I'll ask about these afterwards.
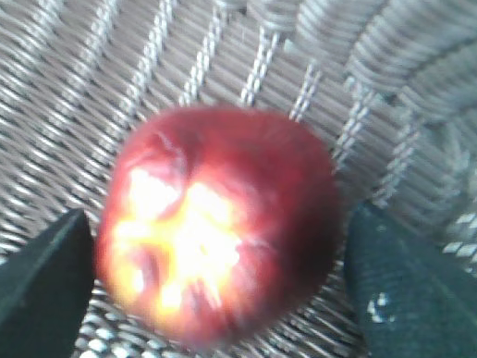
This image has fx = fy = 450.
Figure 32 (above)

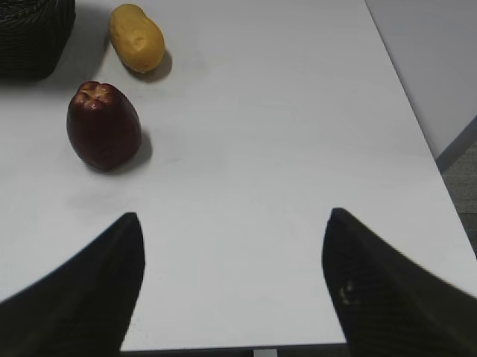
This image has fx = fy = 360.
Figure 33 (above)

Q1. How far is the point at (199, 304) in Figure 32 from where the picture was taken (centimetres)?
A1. It's roughly 9.5 centimetres from the lens.

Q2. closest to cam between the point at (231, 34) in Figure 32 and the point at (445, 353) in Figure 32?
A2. Closer: the point at (445, 353) in Figure 32

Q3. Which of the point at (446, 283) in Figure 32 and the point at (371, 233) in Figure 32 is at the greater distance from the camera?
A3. The farther one is the point at (371, 233) in Figure 32.

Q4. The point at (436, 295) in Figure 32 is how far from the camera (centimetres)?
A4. Maybe 8.2 centimetres.

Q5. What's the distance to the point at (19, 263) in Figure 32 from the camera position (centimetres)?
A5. It's roughly 8.9 centimetres from the lens.

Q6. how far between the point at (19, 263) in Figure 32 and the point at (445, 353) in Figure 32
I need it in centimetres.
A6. 7.9 centimetres

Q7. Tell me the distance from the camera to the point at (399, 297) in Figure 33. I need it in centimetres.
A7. That's 7.5 centimetres.

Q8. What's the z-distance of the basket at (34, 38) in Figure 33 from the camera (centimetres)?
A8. Looks like 41.6 centimetres.

